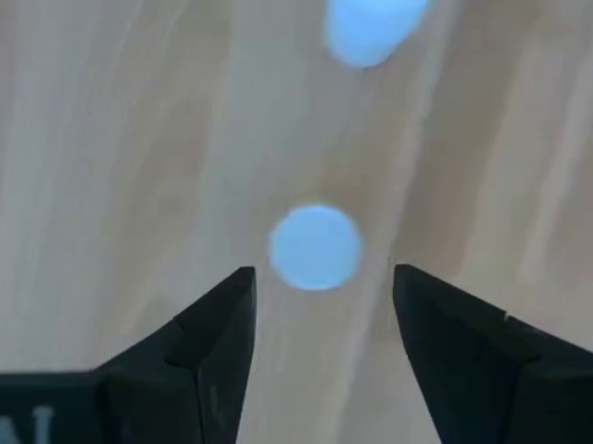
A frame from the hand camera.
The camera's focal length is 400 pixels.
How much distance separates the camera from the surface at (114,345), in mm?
198 millimetres
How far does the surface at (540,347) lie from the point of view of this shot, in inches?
2.6 inches
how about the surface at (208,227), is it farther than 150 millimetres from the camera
Yes
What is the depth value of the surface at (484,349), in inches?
2.7 inches
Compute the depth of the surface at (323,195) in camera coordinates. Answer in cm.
18.3 centimetres
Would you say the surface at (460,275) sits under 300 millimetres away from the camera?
Yes
